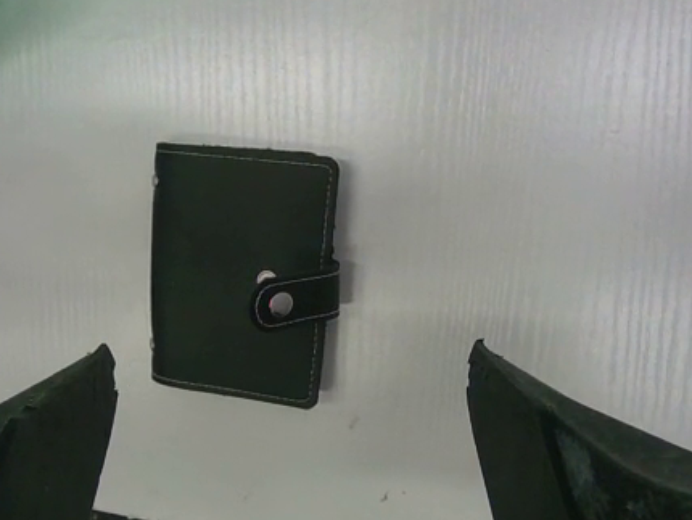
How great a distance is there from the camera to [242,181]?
0.255 metres

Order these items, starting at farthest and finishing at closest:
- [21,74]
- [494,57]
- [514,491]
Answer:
[21,74], [494,57], [514,491]

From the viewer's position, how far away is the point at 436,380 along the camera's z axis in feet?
0.856

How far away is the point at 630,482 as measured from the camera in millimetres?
75

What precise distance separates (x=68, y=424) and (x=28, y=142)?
0.215m

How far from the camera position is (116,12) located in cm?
26.9

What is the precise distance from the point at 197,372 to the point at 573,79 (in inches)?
7.48

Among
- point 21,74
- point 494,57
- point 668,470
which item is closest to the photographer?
point 668,470

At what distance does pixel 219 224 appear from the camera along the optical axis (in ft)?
0.852

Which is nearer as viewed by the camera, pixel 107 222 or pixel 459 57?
pixel 459 57

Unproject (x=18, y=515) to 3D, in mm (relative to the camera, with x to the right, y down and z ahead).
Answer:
(-52, 41, 95)

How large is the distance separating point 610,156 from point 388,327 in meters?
0.105

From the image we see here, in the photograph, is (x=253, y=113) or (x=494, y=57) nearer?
(x=494, y=57)

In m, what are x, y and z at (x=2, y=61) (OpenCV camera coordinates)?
(-0.159, -0.091, 0.285)

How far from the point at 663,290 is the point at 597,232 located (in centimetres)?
3.2

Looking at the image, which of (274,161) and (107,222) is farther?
(107,222)

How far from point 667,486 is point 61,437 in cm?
9.8

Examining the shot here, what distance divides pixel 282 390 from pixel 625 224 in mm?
148

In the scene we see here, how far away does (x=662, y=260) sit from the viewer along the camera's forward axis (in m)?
0.235

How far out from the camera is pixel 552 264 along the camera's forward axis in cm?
24.4

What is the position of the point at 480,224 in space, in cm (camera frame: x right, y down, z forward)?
(5.2, -1.3, 24.7)

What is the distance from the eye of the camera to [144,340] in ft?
0.953

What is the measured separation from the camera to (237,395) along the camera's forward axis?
0.887 ft
